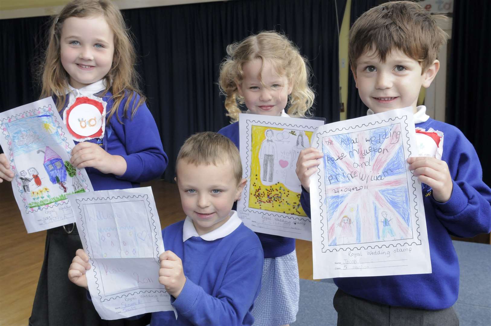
(1) Tell me if the scalloped stamp border seen at (412, 185) would slide into a 0.1 m opening without touching the sides.
[A] No
[B] Yes
Solution: A
(2) Does the width of the white paper sheet seen at (367, 199) exceed 0.1 m?
[A] Yes
[B] No
Solution: A
(3) For a 0.08 m opening, is the union jack flag drawing seen at (367, 186) narrow enough?
[A] Yes
[B] No
Solution: B
